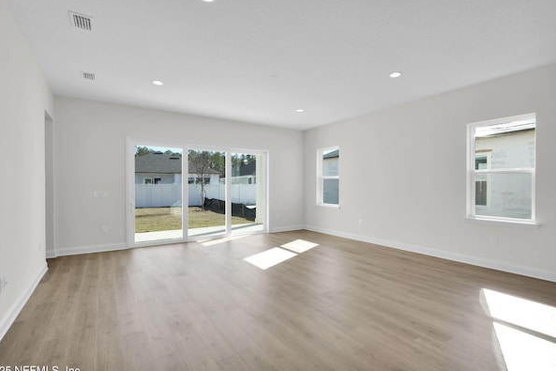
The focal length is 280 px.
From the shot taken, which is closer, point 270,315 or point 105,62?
point 270,315

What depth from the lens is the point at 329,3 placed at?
2.38m

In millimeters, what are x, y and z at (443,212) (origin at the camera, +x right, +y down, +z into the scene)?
(2770, 456, 4684)

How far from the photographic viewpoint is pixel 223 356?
1978 mm

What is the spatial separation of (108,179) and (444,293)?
18.3 feet

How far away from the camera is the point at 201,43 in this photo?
3041 mm

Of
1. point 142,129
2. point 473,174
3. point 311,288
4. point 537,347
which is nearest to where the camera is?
point 537,347

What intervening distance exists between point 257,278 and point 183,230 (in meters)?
2.89

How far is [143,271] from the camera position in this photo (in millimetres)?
3918

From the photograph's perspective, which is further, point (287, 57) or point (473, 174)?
point (473, 174)

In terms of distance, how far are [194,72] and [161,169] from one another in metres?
2.59

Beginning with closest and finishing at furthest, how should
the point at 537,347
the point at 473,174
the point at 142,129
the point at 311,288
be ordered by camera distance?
the point at 537,347
the point at 311,288
the point at 473,174
the point at 142,129

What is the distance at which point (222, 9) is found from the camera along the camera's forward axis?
2474mm

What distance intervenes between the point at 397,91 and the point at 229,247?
4076 mm

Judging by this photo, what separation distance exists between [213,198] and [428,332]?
5.01 meters

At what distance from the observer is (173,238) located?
585 cm

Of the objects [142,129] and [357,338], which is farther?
[142,129]

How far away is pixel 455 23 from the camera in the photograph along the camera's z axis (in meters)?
2.65

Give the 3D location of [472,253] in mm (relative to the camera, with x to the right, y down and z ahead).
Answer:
(2999, 1046, 4332)

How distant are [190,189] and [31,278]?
314 centimetres

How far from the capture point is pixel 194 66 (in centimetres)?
359

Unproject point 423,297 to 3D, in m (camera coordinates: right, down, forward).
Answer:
(1.59, 1.22, 3.05)

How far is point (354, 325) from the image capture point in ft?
7.95
